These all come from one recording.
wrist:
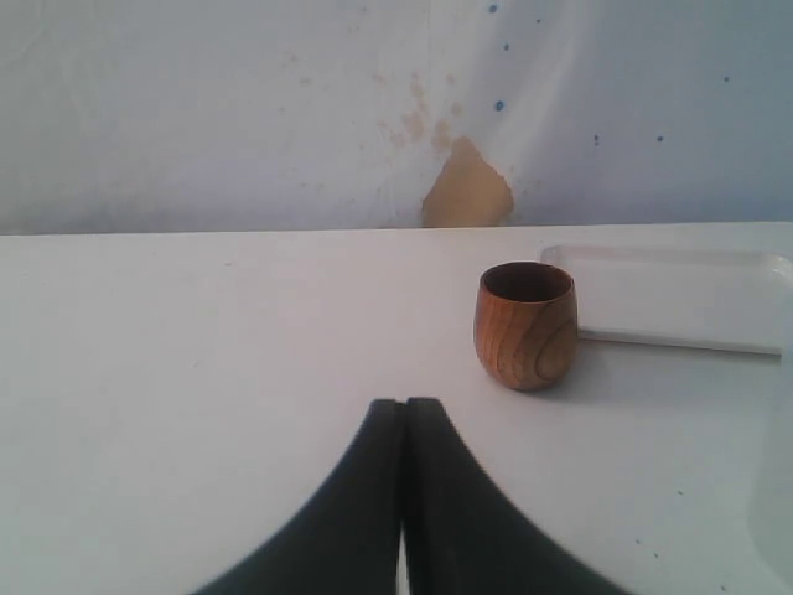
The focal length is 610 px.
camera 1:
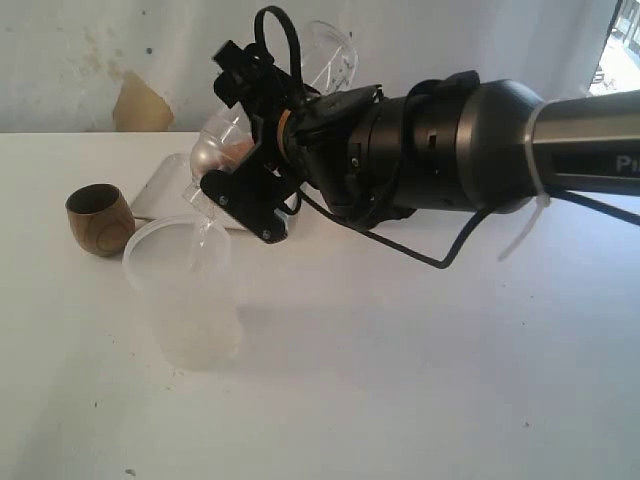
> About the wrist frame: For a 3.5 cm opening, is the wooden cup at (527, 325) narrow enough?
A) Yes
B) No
B)
